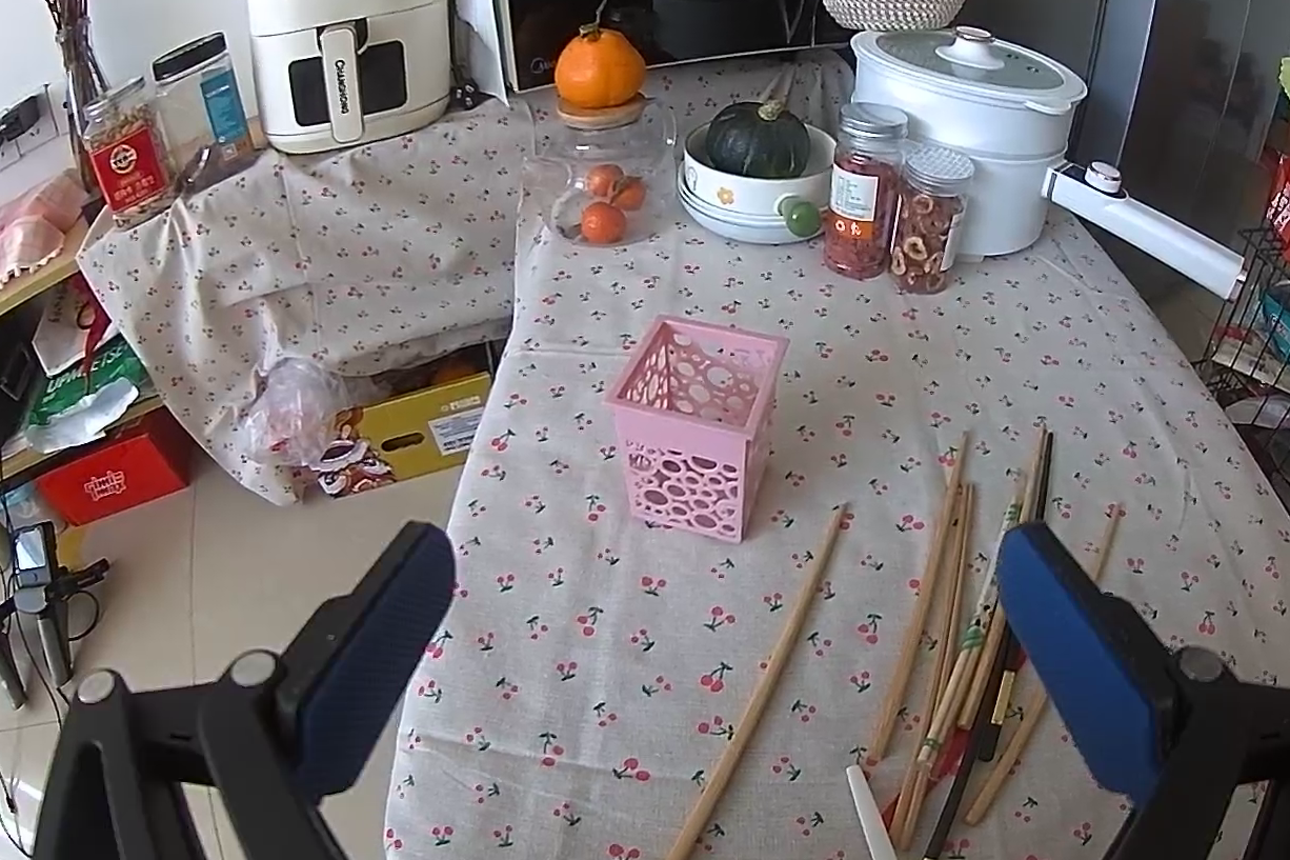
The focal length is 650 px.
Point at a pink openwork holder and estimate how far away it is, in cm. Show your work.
Location: (696, 393)
Endpoints: (669, 527), (707, 324)
Span in pixels = sqrt((707 - 669)^2 + (527 - 324)^2) = 207 px
Actual span: about 11.9 cm
Distance from the camera = focal length * actual span / span in pixels = 650 * 11.9 / 207 = 37.4 cm
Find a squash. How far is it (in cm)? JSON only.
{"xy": [602, 70], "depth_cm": 51.5}
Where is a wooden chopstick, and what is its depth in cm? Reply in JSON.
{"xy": [707, 802], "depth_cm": 24.2}
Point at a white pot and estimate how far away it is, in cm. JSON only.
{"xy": [975, 94], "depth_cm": 47.3}
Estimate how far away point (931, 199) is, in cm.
50.2
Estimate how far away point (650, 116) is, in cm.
58.7
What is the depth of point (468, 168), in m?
0.67
